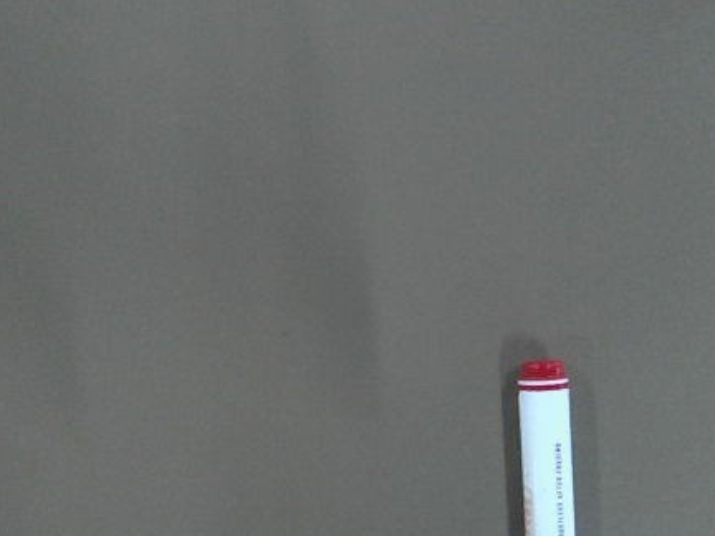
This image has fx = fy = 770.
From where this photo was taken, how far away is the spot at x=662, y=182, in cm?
approx. 23.9 centimetres

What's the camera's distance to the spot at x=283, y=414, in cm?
approx. 23.9 centimetres

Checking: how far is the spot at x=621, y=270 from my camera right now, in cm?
approx. 23.8 centimetres

